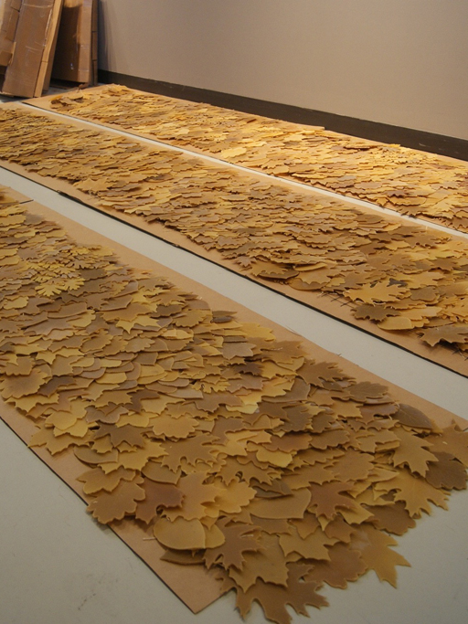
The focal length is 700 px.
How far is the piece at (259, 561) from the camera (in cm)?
114.4
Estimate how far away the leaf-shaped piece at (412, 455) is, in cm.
137.5
